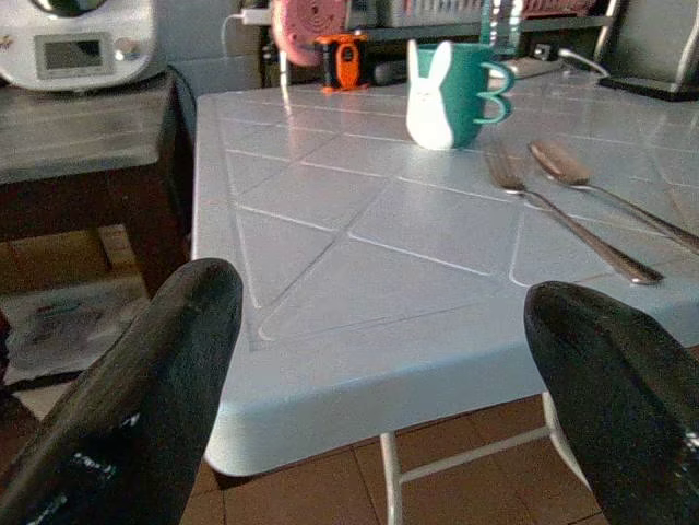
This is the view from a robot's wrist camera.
<question>How far away from the viewer does the spot at pixel <350, 364> sit? (in centimetres) No need to be exact. Format: JSON</question>
<answer>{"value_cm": 19}</answer>
<question>Pick the nearer of the spot at pixel <282, 70> and the spot at pixel <218, 201>. Format: JSON</question>
<answer>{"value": "spot at pixel <218, 201>"}</answer>
<question>At what distance from the camera does the spot at pixel <7, 307> appear? (in centimetres) No need to be exact. Format: JSON</question>
<answer>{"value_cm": 99}</answer>
